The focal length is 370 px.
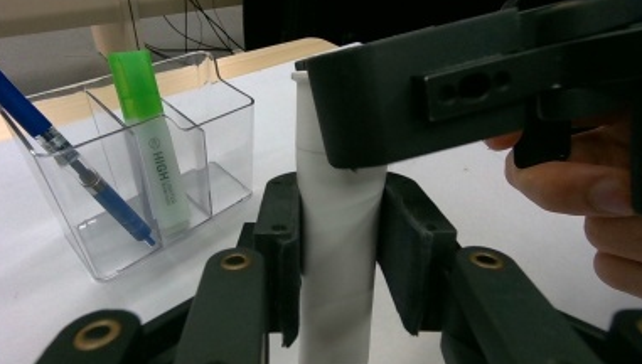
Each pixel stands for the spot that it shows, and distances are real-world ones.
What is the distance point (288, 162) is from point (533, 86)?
0.275 m

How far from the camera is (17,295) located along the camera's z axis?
0.211 meters

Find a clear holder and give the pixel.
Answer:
[204, 133]

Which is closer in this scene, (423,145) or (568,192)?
(423,145)

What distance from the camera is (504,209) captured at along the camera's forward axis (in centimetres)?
32.3

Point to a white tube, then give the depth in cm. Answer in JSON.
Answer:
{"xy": [334, 295], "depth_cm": 8.7}

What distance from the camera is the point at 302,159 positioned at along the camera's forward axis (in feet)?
0.266

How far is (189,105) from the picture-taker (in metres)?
0.269

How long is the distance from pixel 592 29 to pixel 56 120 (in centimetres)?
24.8

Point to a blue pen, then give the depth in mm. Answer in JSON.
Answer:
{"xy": [44, 133], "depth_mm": 190}

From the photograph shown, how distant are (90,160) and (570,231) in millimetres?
354

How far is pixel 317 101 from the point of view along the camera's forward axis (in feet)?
0.254

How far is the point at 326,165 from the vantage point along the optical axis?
0.077 m

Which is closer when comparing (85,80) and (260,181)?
(260,181)

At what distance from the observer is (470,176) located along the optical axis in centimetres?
35.3

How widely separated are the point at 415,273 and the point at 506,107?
1.50 inches

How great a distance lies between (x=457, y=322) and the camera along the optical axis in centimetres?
6.6

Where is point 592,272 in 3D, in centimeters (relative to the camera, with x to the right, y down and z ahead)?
(20.4, 6.8, 28.2)

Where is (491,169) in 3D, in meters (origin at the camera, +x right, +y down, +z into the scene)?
(0.168, -0.013, 0.366)
